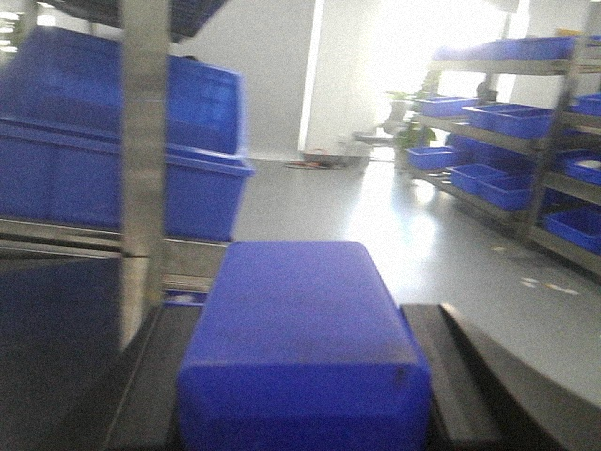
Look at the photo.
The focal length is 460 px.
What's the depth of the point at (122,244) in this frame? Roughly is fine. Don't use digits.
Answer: seven hundred ninety-five millimetres
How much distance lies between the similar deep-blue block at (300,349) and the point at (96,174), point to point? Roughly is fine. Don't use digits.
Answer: eight hundred twelve millimetres
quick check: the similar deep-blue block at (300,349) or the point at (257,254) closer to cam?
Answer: the similar deep-blue block at (300,349)
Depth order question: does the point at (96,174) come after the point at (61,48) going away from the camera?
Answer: no
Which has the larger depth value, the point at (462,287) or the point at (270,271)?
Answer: the point at (462,287)
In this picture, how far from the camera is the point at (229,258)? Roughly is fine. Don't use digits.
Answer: one hundred fifteen millimetres
